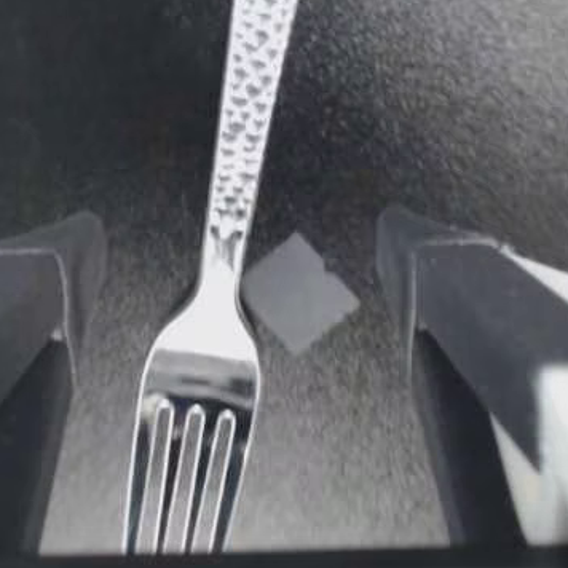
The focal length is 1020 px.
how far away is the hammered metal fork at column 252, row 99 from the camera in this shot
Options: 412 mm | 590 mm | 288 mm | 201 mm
201 mm
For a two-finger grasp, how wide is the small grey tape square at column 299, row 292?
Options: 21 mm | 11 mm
21 mm
